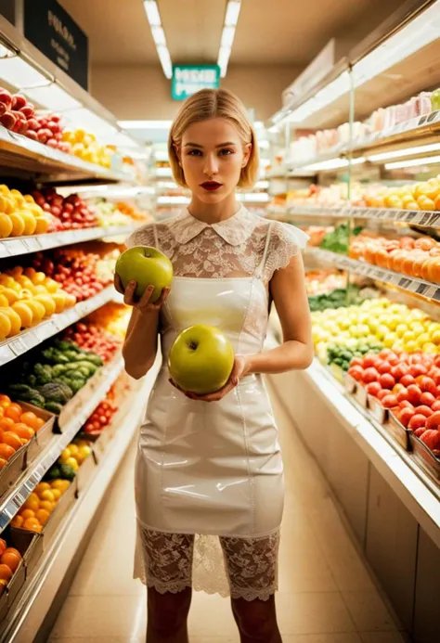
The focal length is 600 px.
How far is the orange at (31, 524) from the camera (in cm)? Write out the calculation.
Edge pixels: (22, 526), (41, 526)
Real size ≈ 7.8 cm
Size in the image = 41 − 22 = 19 px
Depth = focal length × real size ÷ size in the image = 600 × 7.8 ÷ 19 = 246.3 cm
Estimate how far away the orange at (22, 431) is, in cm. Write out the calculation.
Edge pixels: (12, 424), (33, 436)
Real size ≈ 9.5 cm
Size in the image = √((33 − 12)² + (436 − 424)²) = 24 px
Depth = focal length × real size ÷ size in the image = 600 × 9.5 ÷ 24 = 237.5 cm
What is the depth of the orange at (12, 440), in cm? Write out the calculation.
Edge pixels: (1, 434), (22, 445)
Real size ≈ 9.0 cm
Size in the image = √((22 − 1)² + (445 − 434)²) = 24 px
Depth = focal length × real size ÷ size in the image = 600 × 9.0 ÷ 24 = 225.0 cm
